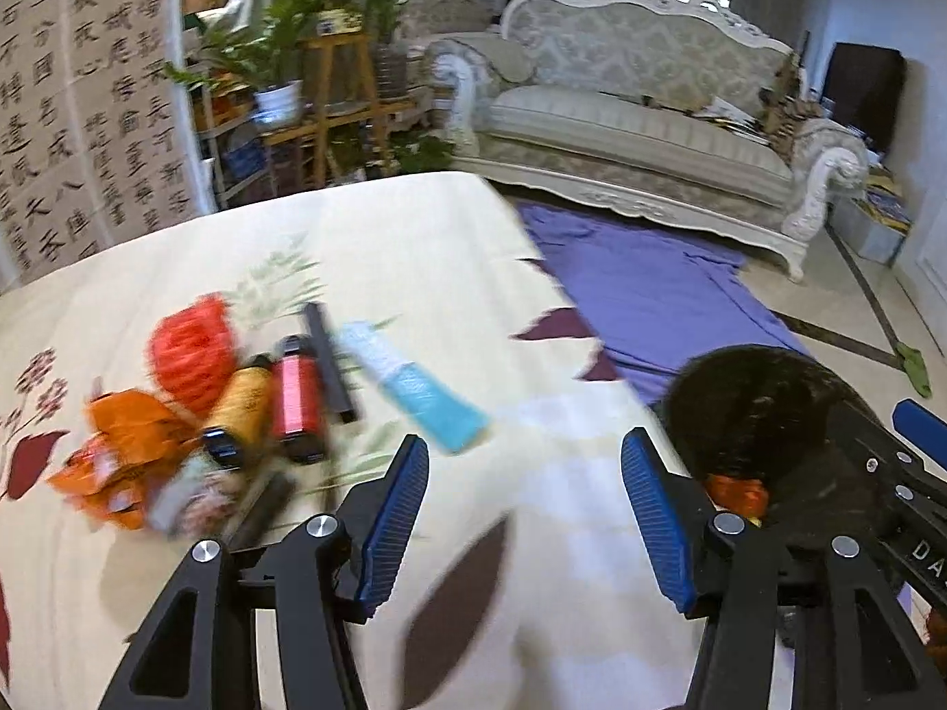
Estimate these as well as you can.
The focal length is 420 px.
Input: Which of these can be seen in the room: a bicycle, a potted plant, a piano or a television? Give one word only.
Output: Plant
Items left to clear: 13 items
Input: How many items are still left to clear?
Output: 13 items
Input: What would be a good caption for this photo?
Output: A two-fingered gripper reaches over a table scattered with small colourful items, with an ornate sofa behind.
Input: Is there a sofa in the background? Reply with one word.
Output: Yes
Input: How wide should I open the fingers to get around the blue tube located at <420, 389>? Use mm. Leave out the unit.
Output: 23
